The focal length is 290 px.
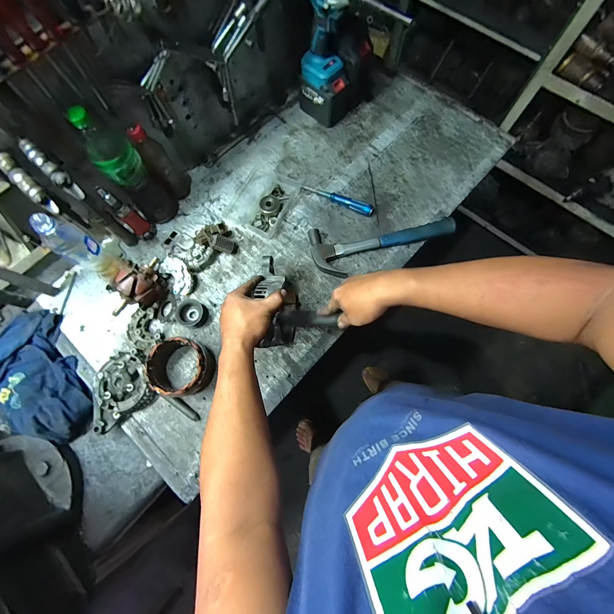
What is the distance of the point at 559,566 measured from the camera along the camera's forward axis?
6.23 inches

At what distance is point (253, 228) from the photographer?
0.696 metres

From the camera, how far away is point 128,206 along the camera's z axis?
0.627m

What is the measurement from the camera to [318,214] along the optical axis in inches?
27.77

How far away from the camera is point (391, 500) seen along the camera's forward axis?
26.2 cm

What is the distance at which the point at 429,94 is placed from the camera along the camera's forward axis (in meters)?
0.802

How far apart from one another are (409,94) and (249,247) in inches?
24.65

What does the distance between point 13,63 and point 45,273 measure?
418mm

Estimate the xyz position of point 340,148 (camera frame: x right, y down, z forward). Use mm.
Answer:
(89, -419, 755)

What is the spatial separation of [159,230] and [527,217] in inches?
68.08

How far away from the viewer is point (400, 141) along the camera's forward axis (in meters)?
0.757

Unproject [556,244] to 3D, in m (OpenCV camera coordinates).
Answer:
(1.308, -0.326, 1.494)

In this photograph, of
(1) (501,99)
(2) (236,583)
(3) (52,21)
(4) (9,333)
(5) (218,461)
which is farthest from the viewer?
(1) (501,99)

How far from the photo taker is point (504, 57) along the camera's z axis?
123.6 centimetres

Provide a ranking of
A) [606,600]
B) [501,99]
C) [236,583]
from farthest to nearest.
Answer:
[501,99] → [236,583] → [606,600]

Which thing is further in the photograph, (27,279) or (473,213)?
(473,213)

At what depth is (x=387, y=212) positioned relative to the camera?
0.698m

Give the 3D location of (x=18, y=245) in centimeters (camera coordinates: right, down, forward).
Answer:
(-84.4, -18.1, 83.5)

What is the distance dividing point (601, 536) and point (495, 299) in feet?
0.739

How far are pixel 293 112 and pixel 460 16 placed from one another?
110.3 centimetres

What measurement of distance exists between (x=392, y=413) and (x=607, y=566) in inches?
8.41

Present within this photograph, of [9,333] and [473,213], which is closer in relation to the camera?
[9,333]
